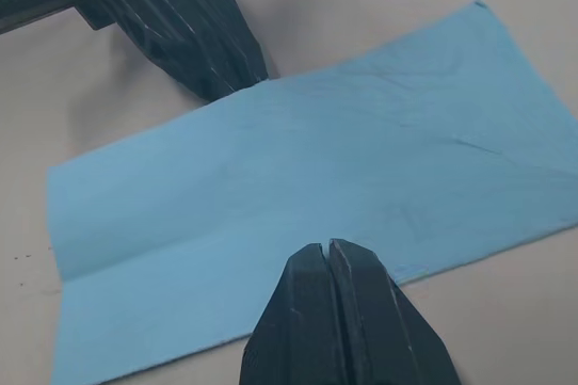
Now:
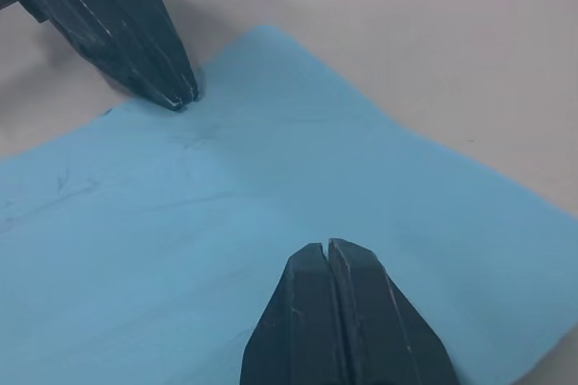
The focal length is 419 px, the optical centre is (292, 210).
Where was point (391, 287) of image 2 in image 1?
on the gripper
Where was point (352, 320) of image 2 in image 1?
on the gripper
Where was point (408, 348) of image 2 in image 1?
on the gripper
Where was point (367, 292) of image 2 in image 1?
on the gripper
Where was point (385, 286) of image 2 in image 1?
on the gripper
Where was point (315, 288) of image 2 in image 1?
on the gripper
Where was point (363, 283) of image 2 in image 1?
on the gripper
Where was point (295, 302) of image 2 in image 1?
on the gripper
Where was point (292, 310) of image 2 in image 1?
on the gripper
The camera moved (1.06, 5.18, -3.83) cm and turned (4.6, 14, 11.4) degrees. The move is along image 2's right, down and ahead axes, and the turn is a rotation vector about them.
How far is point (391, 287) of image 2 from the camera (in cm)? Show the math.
Same point in image 1: it moves with the camera, so can't triangulate
Estimated depth ≈ 7.3 cm
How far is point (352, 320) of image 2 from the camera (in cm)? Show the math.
Same point in image 1: it moves with the camera, so can't triangulate
Estimated depth ≈ 6.7 cm
